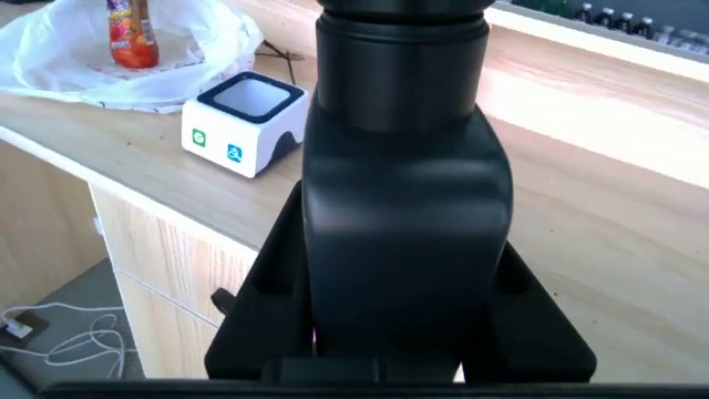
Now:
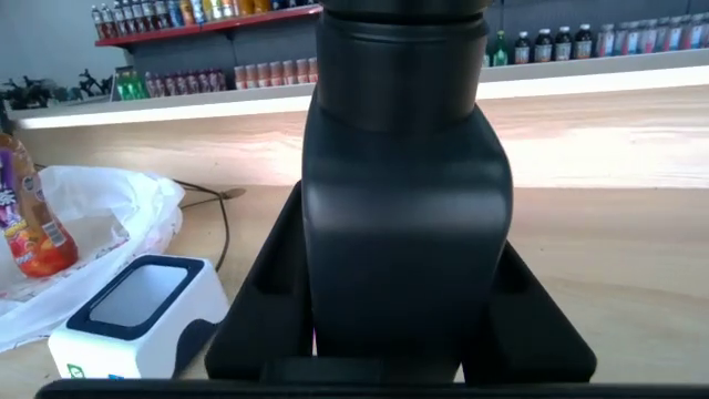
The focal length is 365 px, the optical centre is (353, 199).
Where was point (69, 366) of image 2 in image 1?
[194, 130]
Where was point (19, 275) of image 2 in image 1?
[108, 58]
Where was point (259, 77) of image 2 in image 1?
out of view
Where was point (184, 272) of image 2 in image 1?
[287, 93]
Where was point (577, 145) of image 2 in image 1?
[605, 113]
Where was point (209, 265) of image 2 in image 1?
[307, 95]
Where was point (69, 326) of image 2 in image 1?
[199, 100]
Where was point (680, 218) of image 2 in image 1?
[654, 191]
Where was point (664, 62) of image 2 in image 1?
out of view
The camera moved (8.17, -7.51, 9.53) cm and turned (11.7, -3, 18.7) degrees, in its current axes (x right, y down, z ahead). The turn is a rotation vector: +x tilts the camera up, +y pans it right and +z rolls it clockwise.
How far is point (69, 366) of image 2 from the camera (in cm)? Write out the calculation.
In image 1: (194, 130)
Lens distortion: small
Without the rotation = (194, 130) rotated by (-11.7, 3, -18.7) degrees = (215, 255)
Shift in x = 215 - 69 = 146 px
Pixels from centre = 215 - 353 = -138 px
Depth = (focal length × move right - pixels from centre × move ahead) / shift = (365 × 8.17 - (-138) × 9.53) / 146 = (2982.05 - (-1315.14)) / 146 = 4297.19 / 146 = 29.4 cm
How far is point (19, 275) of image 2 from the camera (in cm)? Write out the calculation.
In image 1: (108, 58)
Lens distortion: small
Without the rotation = (108, 58) rotated by (-11.7, 3, -18.7) degrees = (124, 216)
Shift in x = 124 - 19 = 105 px
Pixels from centre = 124 - 353 = -229 px
Depth = (focal length × move right - pixels from centre × move ahead) / shift = (365 × 8.17 - (-229) × 9.53) / 105 = (2982.05 - (-2182.37)) / 105 = 5164.42 / 105 = 49.2 cm
